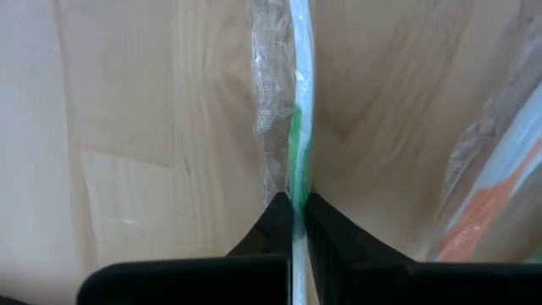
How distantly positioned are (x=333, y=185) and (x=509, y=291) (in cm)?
6.6

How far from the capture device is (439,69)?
8.2 centimetres

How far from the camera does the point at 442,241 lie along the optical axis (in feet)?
0.33

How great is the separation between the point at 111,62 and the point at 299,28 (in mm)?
72

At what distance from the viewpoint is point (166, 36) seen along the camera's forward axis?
95 millimetres

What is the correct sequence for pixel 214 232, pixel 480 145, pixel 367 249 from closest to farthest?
pixel 367 249 < pixel 480 145 < pixel 214 232

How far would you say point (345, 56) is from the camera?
0.282 feet

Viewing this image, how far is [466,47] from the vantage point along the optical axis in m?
0.08

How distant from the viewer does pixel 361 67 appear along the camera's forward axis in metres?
0.09

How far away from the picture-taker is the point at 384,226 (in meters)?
0.10

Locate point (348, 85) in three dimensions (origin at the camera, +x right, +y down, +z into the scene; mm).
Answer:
(24, -22, 89)

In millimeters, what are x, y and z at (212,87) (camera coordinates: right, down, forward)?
(-22, -24, 98)

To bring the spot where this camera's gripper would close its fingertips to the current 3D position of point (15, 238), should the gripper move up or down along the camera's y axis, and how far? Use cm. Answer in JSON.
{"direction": "down", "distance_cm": 2.7}

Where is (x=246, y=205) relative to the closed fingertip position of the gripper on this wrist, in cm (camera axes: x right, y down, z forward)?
(-2.1, 0.1, 0.2)

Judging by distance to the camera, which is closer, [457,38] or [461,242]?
[457,38]

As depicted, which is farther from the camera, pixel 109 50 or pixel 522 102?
pixel 109 50

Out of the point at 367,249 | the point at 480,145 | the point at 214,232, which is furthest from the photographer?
the point at 214,232

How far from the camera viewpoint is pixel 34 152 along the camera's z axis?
12.6cm

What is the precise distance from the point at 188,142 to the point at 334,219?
6.3cm

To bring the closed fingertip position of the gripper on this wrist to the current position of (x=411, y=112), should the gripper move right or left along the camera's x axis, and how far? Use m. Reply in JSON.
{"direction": "right", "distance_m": 0.034}

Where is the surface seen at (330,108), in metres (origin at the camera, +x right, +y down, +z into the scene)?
(0.019, -0.016, 0.092)

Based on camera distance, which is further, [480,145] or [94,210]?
[94,210]

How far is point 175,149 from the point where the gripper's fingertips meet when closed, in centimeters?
5.4

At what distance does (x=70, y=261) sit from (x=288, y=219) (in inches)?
5.42

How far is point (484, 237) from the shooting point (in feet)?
0.32

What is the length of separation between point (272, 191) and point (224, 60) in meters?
0.05

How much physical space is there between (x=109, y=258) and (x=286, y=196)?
10.5 centimetres
